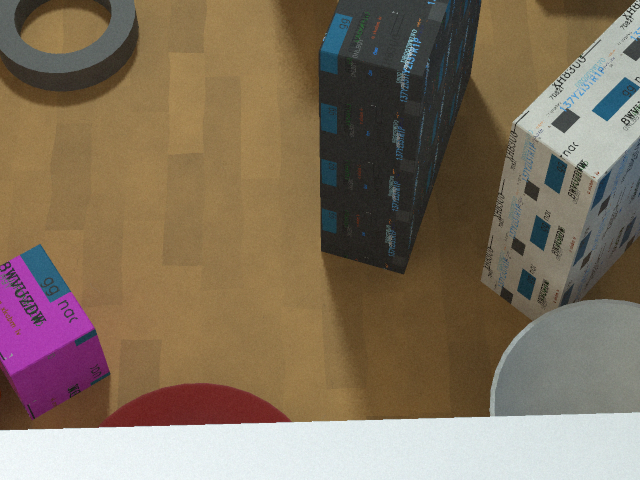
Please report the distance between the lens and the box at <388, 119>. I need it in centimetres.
83.8 cm.
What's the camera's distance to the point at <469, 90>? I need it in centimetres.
107.9 cm.
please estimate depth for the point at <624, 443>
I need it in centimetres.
39.2 cm.
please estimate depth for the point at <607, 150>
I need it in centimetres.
81.0 cm.
